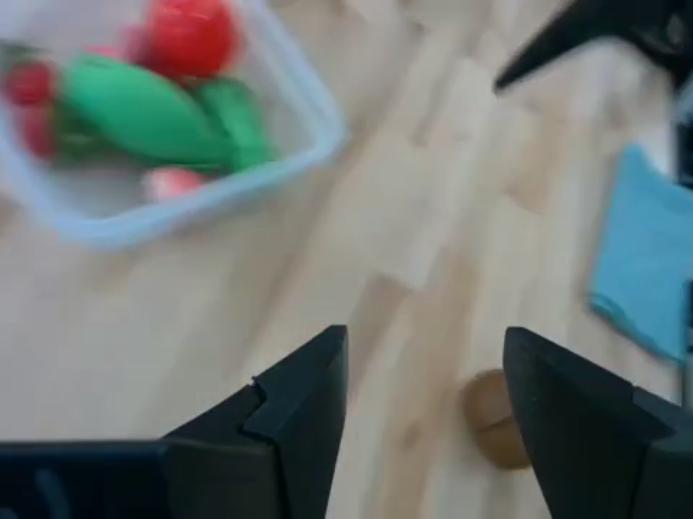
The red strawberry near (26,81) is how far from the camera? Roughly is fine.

The camera is 26cm from the red strawberry near (26,81).

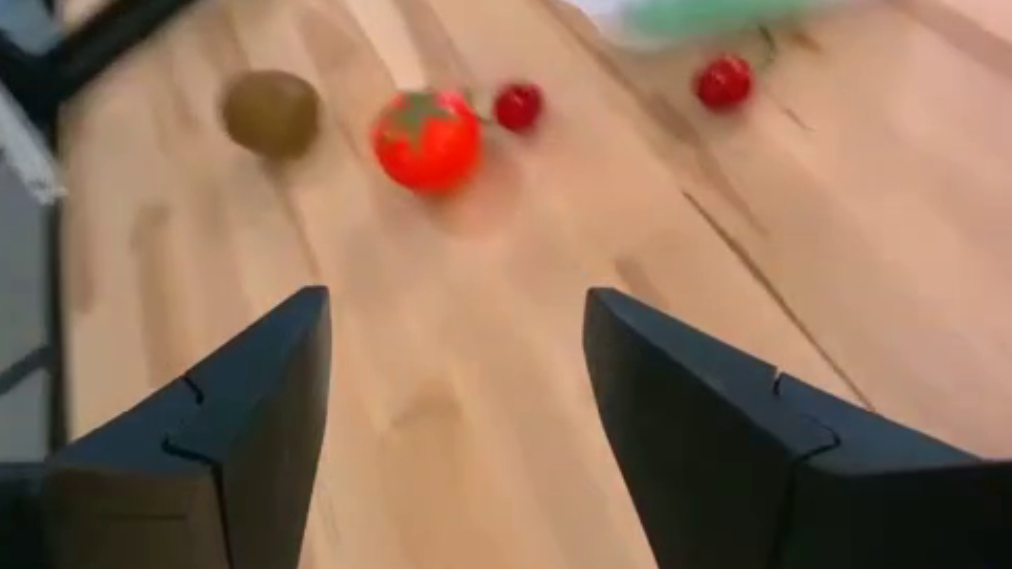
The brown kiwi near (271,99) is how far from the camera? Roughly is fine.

The camera is 41cm from the brown kiwi near (271,99).

